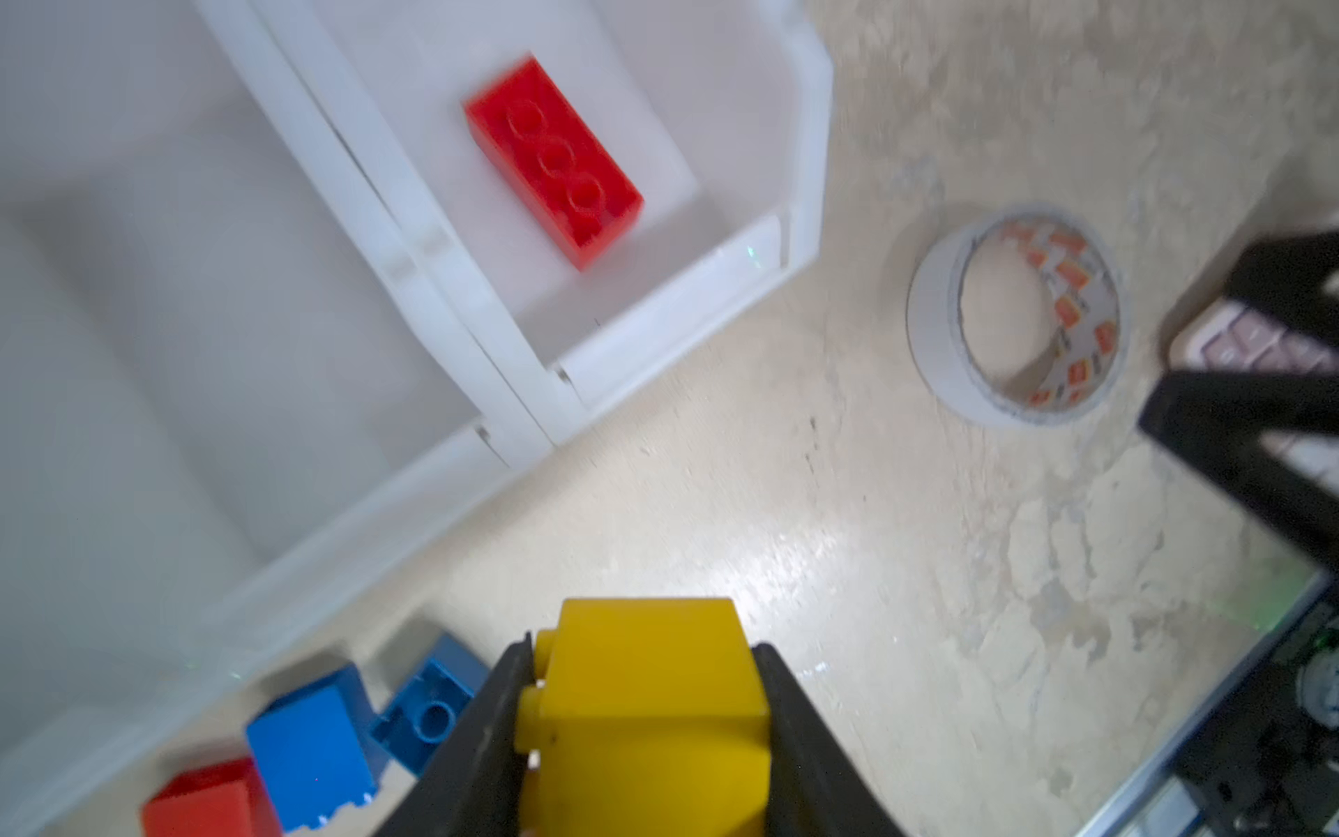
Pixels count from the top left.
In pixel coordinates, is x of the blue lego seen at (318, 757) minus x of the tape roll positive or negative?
negative

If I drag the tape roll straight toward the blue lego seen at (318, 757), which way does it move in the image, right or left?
left

